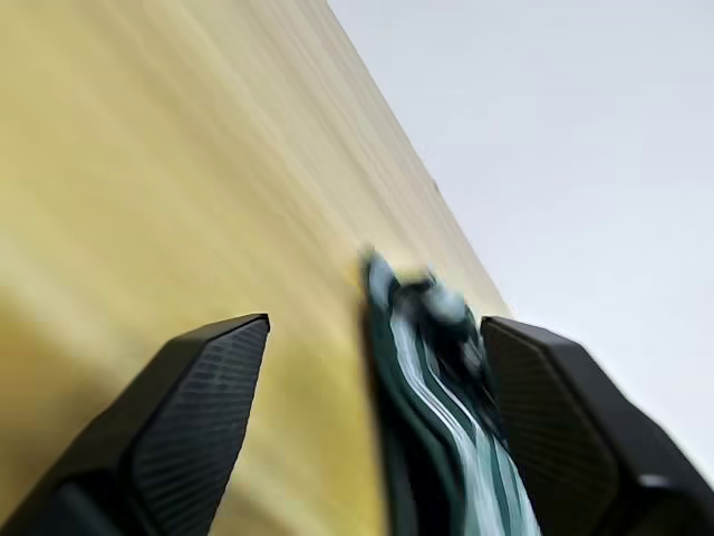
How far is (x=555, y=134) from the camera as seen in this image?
56.5 centimetres

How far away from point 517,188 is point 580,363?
63.8cm

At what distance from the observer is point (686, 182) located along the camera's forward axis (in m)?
0.546

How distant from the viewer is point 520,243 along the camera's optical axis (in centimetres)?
66.2

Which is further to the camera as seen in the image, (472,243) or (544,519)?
(472,243)

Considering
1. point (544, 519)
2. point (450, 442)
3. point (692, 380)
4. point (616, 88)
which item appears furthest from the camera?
point (692, 380)

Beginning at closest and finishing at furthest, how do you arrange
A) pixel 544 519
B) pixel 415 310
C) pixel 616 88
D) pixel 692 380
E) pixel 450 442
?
pixel 544 519, pixel 450 442, pixel 415 310, pixel 616 88, pixel 692 380

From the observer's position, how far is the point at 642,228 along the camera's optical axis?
1.950 ft

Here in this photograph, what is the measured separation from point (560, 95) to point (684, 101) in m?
0.178

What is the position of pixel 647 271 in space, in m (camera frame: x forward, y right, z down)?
(0.625, 0.527, -0.034)

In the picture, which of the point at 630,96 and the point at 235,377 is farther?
the point at 630,96

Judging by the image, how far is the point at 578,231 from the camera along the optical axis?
626 mm

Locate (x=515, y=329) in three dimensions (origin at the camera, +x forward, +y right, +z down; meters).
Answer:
(0.079, 0.036, 0.009)

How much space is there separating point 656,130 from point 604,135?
7.4 centimetres

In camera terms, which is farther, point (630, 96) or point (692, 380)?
point (692, 380)

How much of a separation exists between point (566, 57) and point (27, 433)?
27.66 inches

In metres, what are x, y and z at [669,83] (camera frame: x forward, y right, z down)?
(0.497, 0.461, -0.311)

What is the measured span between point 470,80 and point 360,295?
20.47 inches

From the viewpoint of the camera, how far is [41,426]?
7.6 cm

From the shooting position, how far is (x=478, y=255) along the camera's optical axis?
2.248ft

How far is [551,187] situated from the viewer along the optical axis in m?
0.604

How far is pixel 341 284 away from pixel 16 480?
156 mm

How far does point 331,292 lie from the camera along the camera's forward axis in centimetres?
19.3
